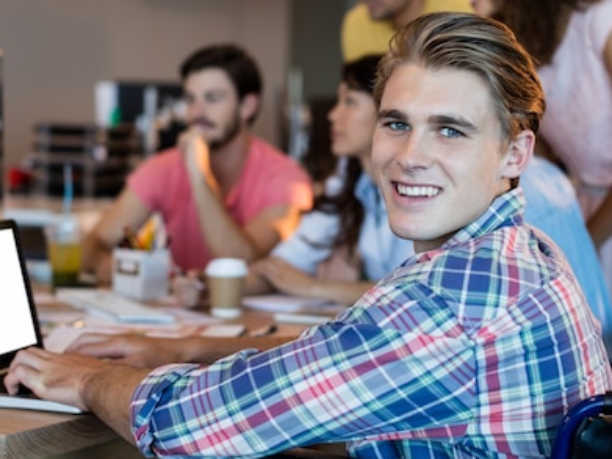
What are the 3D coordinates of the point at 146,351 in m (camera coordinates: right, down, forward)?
(-0.23, 0.18, 1.81)

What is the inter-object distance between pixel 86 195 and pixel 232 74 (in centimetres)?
217

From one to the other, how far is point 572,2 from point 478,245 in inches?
58.2

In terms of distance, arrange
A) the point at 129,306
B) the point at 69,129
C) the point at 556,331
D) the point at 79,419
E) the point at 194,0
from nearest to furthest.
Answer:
the point at 556,331
the point at 79,419
the point at 129,306
the point at 69,129
the point at 194,0

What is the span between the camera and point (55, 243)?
9.23 feet

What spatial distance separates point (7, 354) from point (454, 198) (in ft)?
2.51

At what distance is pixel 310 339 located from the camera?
1.35 meters

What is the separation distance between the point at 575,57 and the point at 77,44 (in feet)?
18.3

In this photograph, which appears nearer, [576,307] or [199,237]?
[576,307]

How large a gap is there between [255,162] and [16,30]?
4.27 metres

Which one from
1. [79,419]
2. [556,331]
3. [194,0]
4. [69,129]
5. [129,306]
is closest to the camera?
[556,331]

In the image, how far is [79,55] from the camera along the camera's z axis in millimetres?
7884

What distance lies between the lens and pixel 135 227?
11.7 feet

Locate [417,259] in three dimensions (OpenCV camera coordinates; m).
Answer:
(0.12, 0.03, 1.41)

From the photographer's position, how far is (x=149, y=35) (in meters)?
8.39

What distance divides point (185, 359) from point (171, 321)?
54 centimetres

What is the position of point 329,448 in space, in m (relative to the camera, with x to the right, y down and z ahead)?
(0.04, 0.35, 2.01)

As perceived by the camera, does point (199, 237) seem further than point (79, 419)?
Yes

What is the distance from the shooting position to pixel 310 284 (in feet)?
8.86

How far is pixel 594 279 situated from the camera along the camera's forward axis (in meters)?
2.32

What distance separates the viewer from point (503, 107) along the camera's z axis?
1.46 meters

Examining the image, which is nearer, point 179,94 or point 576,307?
point 576,307

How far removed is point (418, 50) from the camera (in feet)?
4.82
